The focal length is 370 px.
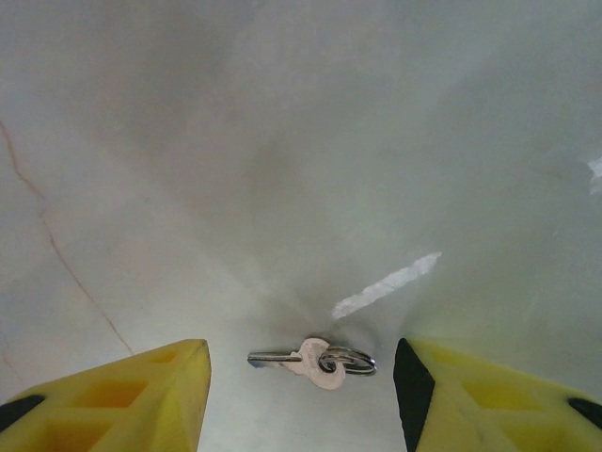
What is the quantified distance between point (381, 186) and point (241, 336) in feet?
0.222

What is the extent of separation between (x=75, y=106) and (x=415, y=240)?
84 mm

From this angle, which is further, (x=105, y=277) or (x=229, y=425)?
(x=229, y=425)

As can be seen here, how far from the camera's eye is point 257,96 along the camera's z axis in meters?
0.071

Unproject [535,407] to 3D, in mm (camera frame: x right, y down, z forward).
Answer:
(40, 31, 62)

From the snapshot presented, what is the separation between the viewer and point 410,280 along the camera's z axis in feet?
0.270

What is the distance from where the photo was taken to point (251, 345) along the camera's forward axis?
0.376 ft

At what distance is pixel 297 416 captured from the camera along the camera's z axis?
12.8cm

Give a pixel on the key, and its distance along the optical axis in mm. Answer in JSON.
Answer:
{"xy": [315, 358], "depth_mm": 107}

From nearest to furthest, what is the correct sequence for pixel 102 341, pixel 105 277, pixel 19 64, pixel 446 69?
pixel 446 69, pixel 19 64, pixel 105 277, pixel 102 341

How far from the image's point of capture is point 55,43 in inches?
3.13

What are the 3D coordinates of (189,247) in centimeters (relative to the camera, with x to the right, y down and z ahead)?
(-3.0, 0.6, 10.0)

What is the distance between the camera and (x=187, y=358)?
79 millimetres

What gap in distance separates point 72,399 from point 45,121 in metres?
0.068

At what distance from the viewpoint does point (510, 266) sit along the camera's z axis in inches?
2.87

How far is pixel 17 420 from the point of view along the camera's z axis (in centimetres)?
5.8

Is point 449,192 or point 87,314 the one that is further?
point 87,314

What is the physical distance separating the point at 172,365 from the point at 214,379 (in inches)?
2.48
